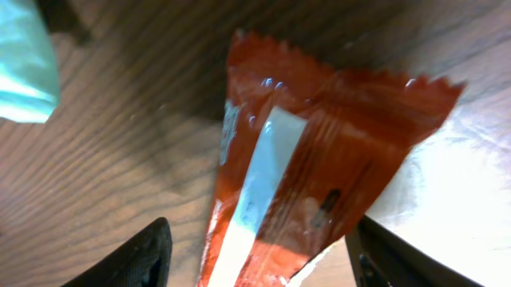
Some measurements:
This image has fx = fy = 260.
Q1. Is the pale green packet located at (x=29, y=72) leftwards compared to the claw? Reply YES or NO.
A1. YES

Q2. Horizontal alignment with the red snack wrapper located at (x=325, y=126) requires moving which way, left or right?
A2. That's right.

